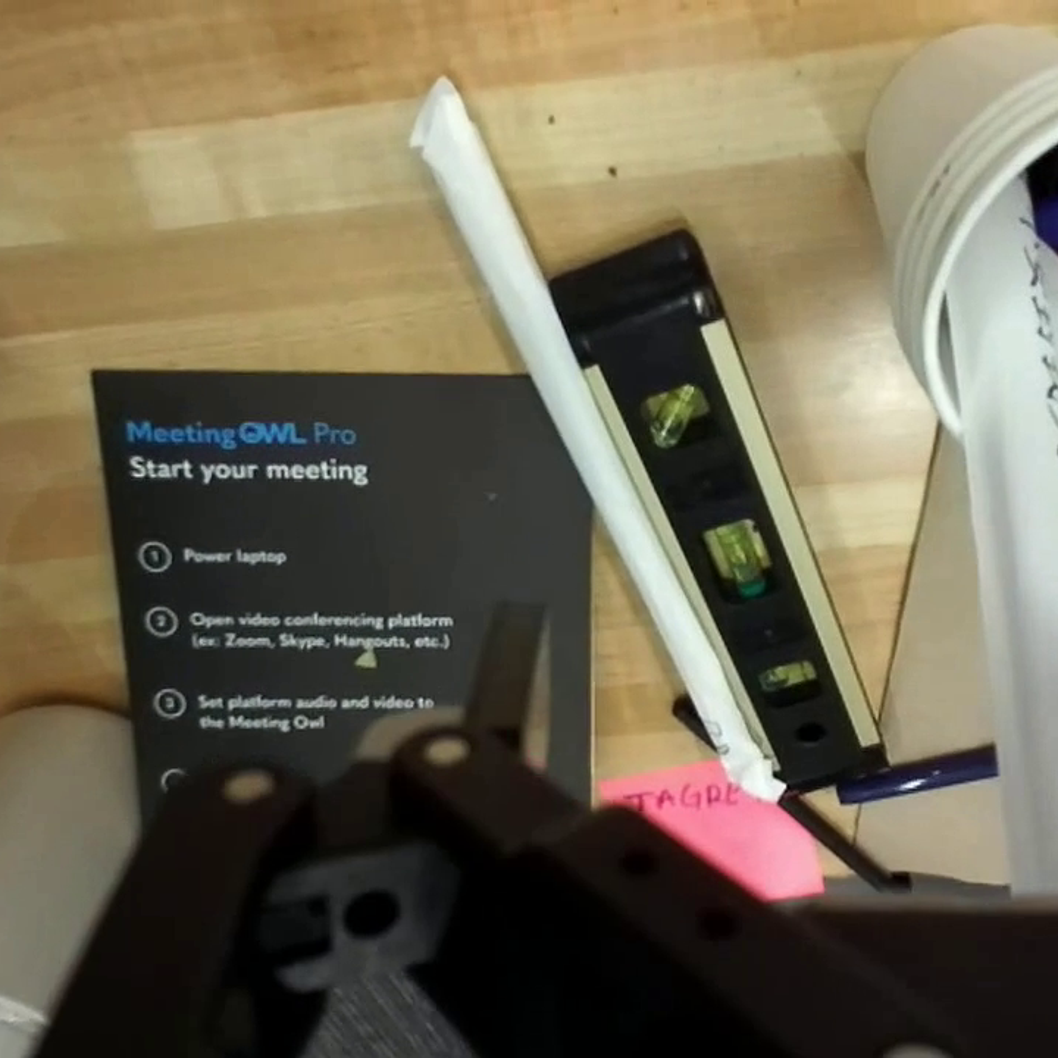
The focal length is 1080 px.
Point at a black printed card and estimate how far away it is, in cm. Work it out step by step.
Pixel: (398, 531)
Opposite edges: (118, 593), (591, 576)
Apparent span = √((591 - 118)² + (593 - 576)²) = 473 px
Actual span ≈ 14.5 cm
Depth = focal length · actual span / apparent span = 1080 · 14.5 / 473 = 33.1 cm
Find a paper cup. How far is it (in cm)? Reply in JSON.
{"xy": [949, 140], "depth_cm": 20.2}
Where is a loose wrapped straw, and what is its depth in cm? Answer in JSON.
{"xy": [600, 448], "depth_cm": 30.7}
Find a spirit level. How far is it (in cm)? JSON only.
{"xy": [722, 523], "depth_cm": 32.6}
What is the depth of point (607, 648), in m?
0.373
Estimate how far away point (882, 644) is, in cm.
37.6
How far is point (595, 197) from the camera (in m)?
0.289
